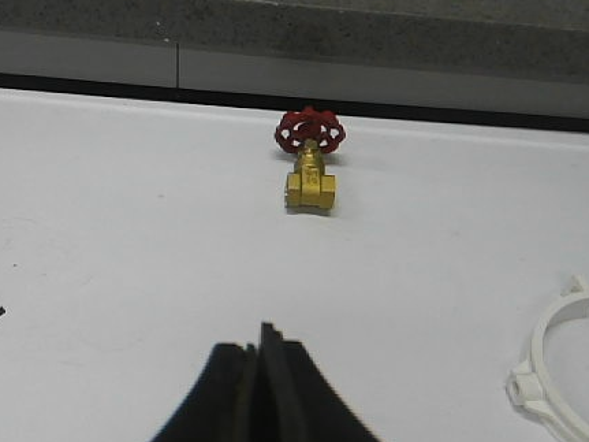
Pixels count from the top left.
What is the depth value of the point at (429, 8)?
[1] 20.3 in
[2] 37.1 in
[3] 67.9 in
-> [1]
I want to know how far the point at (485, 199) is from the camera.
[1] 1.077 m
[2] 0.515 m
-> [2]
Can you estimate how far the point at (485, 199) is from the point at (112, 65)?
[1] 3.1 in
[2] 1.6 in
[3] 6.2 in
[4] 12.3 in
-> [4]
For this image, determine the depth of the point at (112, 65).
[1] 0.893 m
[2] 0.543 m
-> [2]
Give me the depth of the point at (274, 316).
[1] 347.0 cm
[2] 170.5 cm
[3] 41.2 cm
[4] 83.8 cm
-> [3]
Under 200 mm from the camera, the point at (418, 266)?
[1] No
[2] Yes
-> [1]
